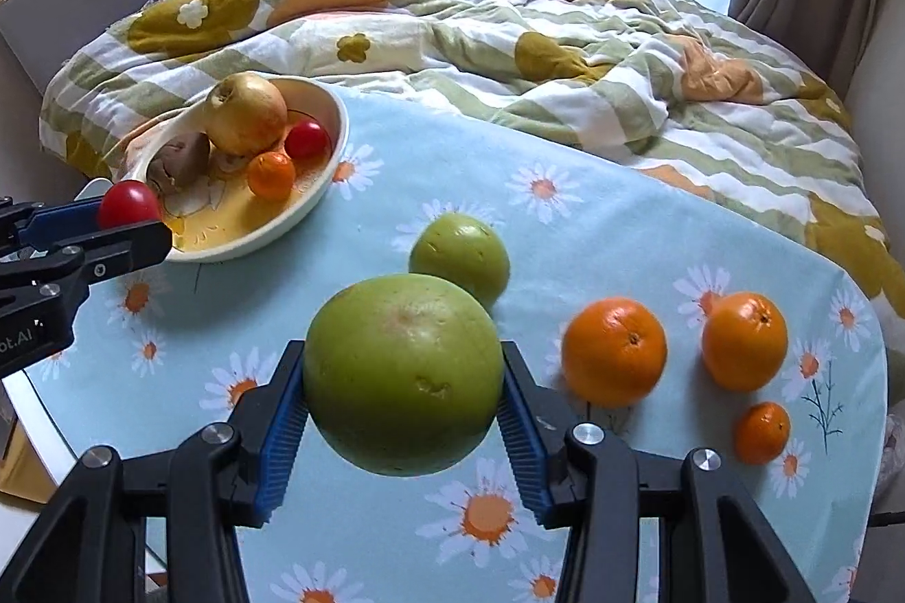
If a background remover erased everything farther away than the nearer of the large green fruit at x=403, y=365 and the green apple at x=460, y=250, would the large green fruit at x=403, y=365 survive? yes
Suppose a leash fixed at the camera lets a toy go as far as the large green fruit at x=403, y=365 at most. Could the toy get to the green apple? no
